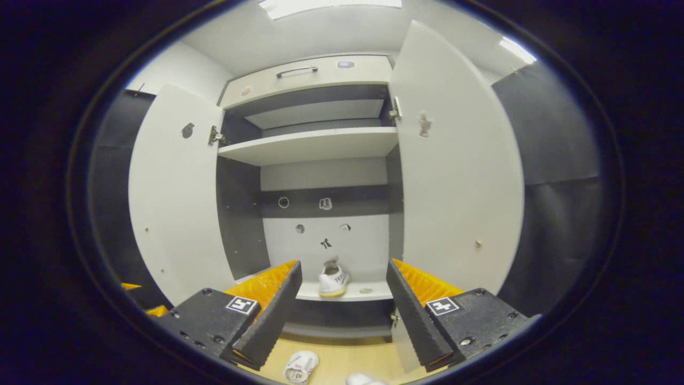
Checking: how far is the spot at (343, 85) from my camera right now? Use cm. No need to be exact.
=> Close to 34 cm.
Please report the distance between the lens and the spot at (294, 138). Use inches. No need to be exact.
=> Looks like 14 in.
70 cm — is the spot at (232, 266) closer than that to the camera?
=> yes
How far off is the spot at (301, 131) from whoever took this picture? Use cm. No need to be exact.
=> About 61 cm from the camera.
